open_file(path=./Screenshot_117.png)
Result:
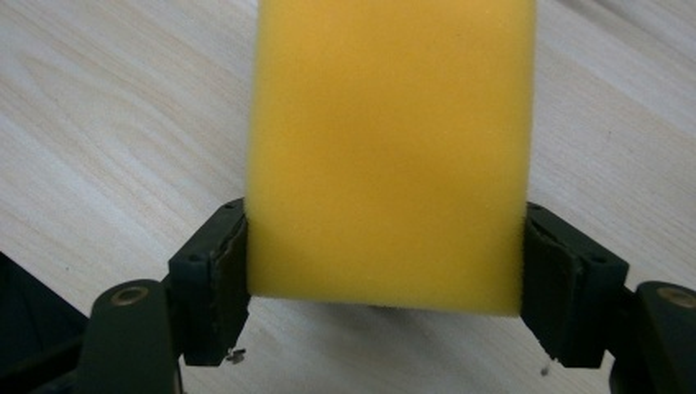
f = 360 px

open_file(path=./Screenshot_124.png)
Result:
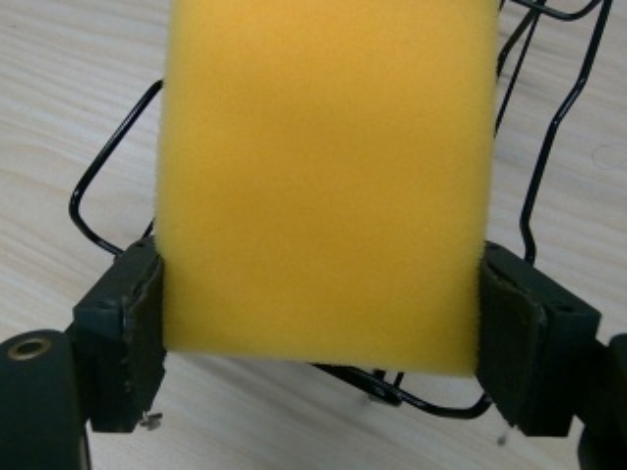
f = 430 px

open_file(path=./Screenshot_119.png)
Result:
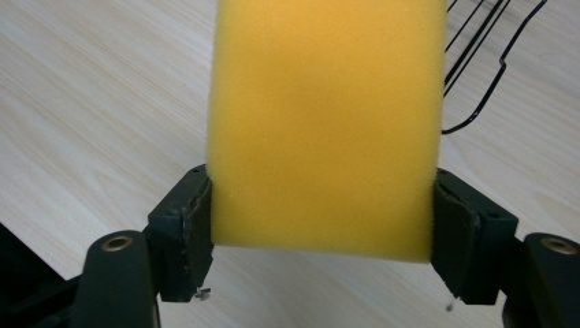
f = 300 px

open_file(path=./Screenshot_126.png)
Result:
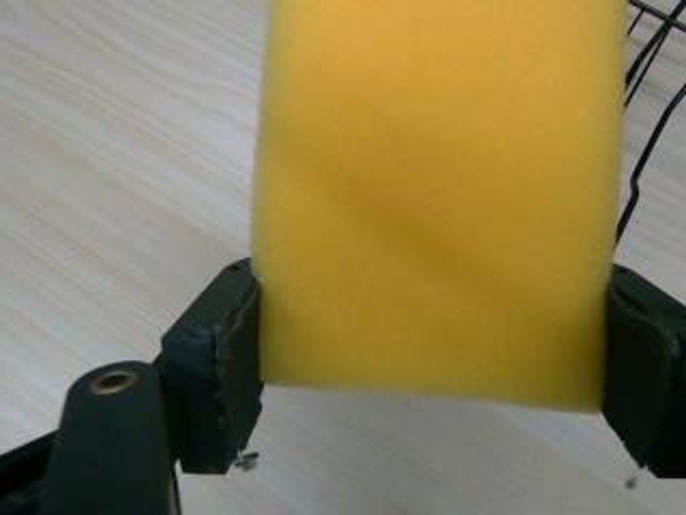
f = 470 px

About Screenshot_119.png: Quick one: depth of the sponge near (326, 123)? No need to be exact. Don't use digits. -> three inches
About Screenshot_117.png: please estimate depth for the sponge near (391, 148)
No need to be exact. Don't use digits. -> three inches
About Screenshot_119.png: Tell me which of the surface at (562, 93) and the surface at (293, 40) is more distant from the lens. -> the surface at (562, 93)
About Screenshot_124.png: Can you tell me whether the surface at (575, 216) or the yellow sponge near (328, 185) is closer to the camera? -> the yellow sponge near (328, 185)
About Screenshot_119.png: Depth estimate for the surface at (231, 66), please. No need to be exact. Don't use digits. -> three inches
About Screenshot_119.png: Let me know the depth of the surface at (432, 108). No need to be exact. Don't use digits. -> three inches
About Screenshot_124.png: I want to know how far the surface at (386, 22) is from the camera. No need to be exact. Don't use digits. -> three inches
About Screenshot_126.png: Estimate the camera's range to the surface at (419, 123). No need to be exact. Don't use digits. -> three inches
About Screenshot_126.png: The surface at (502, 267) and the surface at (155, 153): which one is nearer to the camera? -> the surface at (502, 267)
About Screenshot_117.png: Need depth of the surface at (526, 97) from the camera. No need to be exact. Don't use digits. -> three inches
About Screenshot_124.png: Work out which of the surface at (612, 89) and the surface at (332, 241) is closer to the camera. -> the surface at (332, 241)
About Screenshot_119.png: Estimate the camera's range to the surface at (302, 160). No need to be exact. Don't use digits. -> three inches
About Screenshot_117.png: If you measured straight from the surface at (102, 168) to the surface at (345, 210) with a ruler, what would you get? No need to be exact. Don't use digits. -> four inches
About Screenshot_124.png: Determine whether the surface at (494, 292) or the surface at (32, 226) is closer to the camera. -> the surface at (494, 292)
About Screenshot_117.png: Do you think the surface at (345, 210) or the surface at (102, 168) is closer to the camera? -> the surface at (345, 210)
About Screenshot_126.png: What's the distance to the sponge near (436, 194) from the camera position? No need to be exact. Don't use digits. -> three inches
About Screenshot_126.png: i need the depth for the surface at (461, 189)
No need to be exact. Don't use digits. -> three inches
